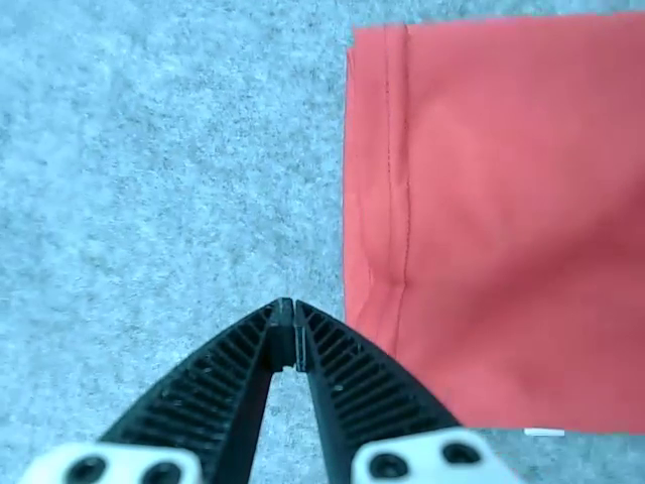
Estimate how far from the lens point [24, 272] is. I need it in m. It's roughly 0.231 metres from the lens.
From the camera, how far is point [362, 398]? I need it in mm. Point [362, 398] sits about 91 millimetres away.
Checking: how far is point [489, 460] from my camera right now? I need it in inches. It's roughly 2.9 inches from the lens.
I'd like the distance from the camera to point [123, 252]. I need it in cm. That's 21.9 centimetres.
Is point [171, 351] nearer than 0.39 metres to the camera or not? yes
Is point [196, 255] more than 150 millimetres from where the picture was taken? yes
